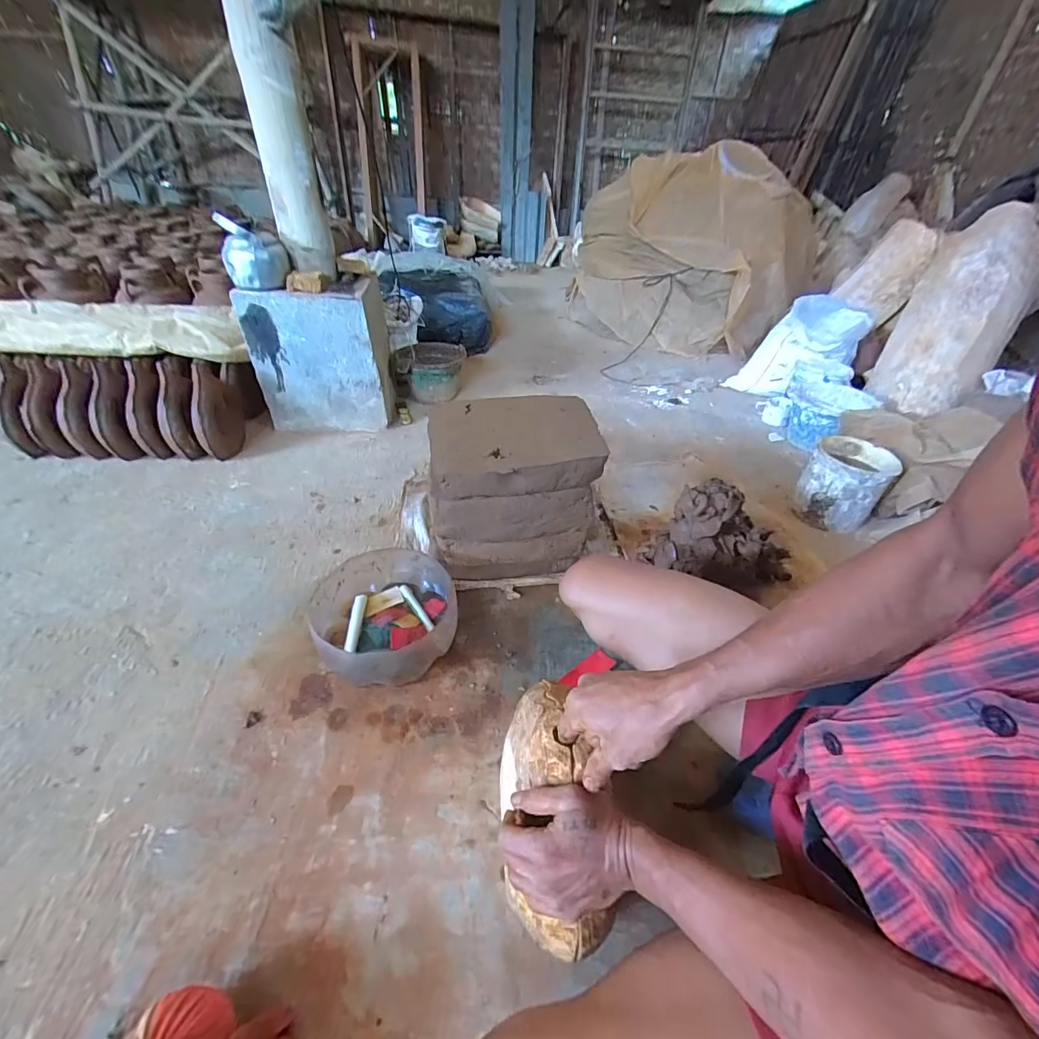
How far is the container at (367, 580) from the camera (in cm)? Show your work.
Edge pixels: (307, 616), (457, 616)
True size ≈ 27.1 cm
Apparent size = 457 − 307 = 150 px
Focal length ≈ 440 px
Distance = focal length × true size / apparent size = 440 × 27.1 / 150 = 79.5 cm
